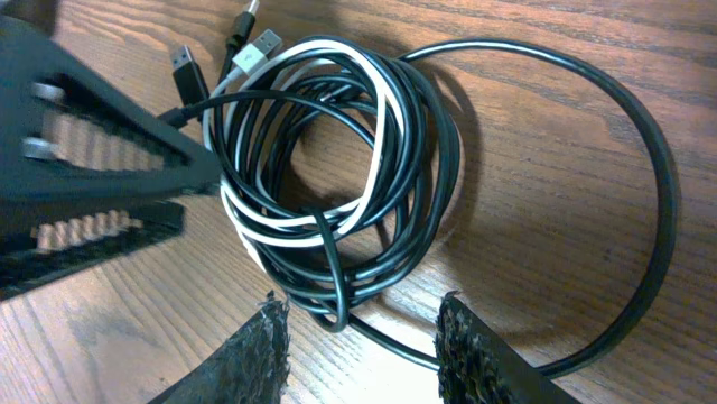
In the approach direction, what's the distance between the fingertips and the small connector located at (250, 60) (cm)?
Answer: 12.5
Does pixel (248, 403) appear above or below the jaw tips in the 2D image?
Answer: Below
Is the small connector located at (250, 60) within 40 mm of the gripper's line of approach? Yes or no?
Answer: No
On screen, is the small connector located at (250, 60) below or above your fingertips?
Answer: Above
